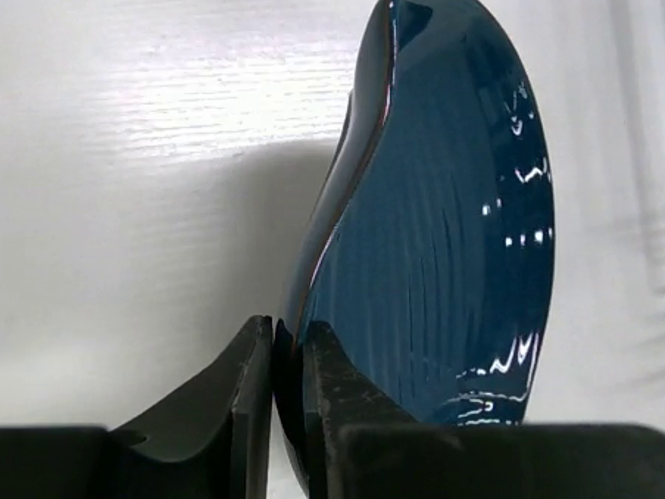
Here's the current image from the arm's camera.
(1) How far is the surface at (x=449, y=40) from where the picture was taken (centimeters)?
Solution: About 17.5 cm from the camera.
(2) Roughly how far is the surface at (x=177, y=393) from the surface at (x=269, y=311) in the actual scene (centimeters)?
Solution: Somewhere around 15.7 cm.
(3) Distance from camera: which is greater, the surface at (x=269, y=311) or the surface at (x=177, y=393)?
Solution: It's the surface at (x=269, y=311).
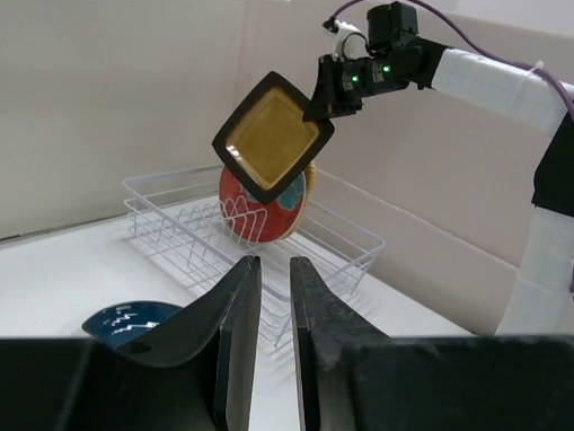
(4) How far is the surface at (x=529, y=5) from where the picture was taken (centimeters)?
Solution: About 160.2 cm from the camera.
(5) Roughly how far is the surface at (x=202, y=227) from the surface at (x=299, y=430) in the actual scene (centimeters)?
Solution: Somewhere around 50.3 cm.
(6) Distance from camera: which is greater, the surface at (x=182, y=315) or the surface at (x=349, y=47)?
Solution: It's the surface at (x=349, y=47).
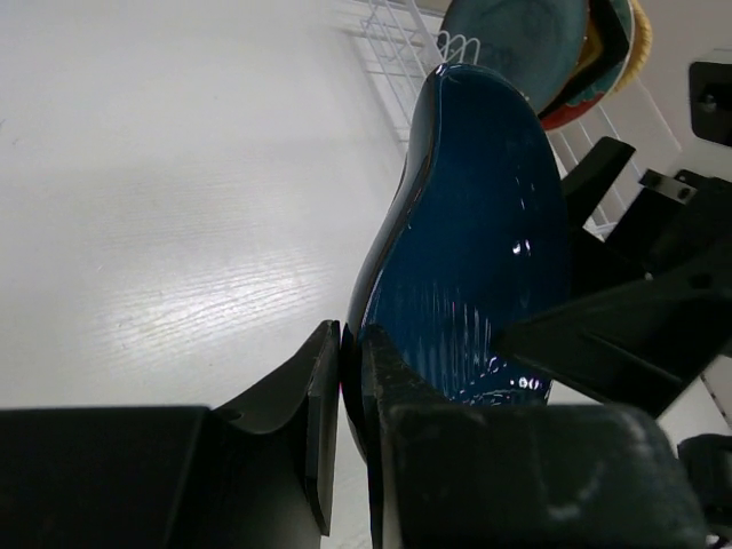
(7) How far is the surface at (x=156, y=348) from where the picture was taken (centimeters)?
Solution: About 33.3 cm from the camera.
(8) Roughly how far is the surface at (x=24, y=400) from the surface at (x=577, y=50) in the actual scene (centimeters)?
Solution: Somewhere around 59.7 cm.
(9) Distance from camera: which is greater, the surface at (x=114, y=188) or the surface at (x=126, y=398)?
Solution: It's the surface at (x=114, y=188).
